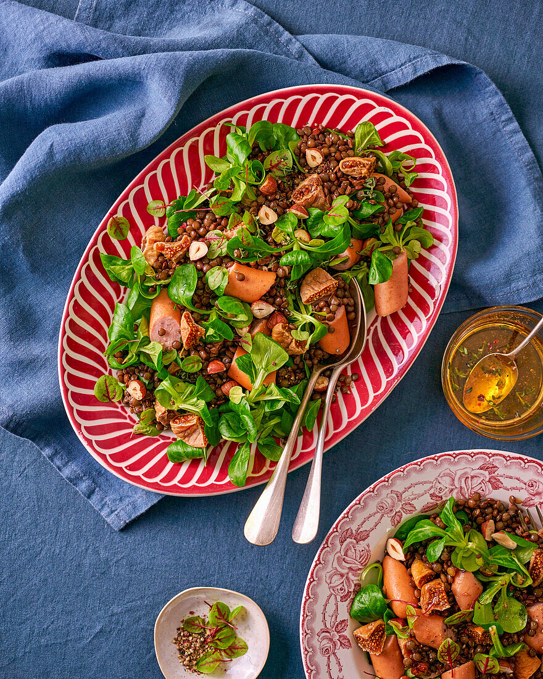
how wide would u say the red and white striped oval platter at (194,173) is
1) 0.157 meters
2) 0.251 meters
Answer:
2) 0.251 meters
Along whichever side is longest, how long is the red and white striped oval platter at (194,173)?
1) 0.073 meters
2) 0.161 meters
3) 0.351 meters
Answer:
3) 0.351 meters
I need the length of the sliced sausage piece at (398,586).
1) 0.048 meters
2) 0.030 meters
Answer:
1) 0.048 meters
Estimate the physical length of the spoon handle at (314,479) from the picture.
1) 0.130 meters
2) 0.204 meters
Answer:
1) 0.130 meters
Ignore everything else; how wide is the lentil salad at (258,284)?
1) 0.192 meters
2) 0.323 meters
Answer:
1) 0.192 meters
